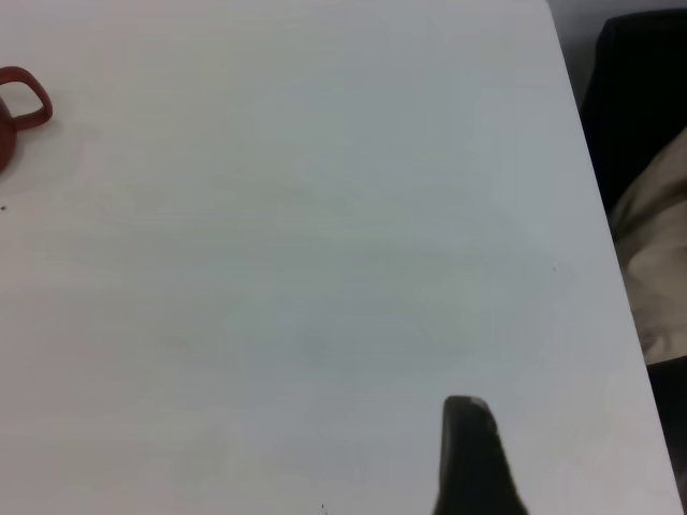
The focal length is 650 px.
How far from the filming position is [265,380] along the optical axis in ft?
1.507

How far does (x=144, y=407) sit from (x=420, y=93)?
37.2 cm

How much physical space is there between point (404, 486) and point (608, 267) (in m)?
0.247

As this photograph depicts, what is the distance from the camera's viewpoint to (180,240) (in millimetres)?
513

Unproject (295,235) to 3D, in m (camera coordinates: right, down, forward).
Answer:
(-0.034, -0.022, 0.524)

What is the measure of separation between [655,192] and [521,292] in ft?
0.980

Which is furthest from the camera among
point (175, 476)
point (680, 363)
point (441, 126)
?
point (680, 363)

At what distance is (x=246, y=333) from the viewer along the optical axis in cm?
47.7

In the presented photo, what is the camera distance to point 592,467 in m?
0.445

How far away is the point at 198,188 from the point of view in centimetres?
54.0

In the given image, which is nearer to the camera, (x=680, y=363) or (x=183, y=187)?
(x=183, y=187)

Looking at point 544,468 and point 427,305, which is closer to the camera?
point 544,468

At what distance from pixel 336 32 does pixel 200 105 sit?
6.38 inches

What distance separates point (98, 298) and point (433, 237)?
0.263 m

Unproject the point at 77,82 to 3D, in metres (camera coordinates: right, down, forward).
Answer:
(-0.233, -0.163, 0.591)

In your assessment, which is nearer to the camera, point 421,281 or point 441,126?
point 421,281

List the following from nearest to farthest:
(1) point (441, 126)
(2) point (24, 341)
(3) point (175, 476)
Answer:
(3) point (175, 476) → (2) point (24, 341) → (1) point (441, 126)

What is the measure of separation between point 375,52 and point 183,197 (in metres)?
0.246

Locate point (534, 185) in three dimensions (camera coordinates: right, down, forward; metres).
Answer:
(0.170, -0.068, 0.568)

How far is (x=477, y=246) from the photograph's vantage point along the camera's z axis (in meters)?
0.531

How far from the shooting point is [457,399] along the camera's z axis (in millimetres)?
460

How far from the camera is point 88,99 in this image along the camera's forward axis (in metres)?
0.581

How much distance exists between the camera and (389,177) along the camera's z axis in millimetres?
561
